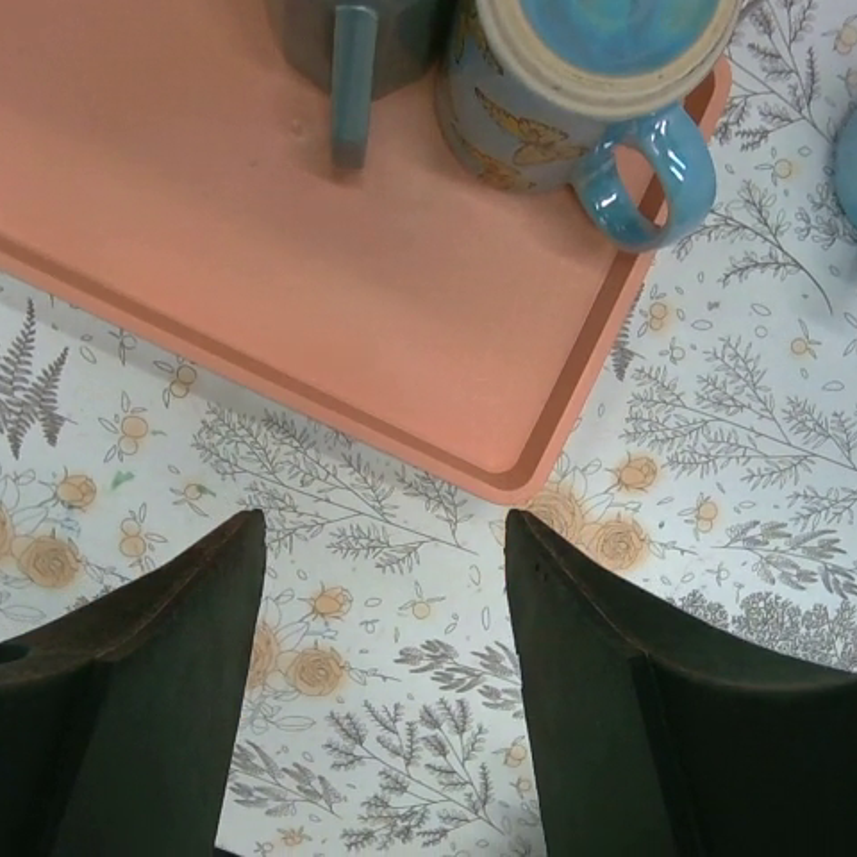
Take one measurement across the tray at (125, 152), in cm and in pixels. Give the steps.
Actual span ≈ 13.6 cm
Edges: (158, 342), (288, 70)
Apparent span = √((288 - 158)² + (342 - 70)²) = 301 px
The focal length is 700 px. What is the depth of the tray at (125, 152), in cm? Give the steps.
Depth = focal length × actual span / apparent span = 700 × 13.6 / 301 = 31.6 cm
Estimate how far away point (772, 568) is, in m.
0.38
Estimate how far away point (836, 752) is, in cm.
4.5
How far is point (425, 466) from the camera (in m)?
0.32
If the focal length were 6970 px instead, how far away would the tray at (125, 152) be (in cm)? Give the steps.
Depth = focal length × actual span / apparent span = 6970 × 13.6 / 301 = 314.9 cm
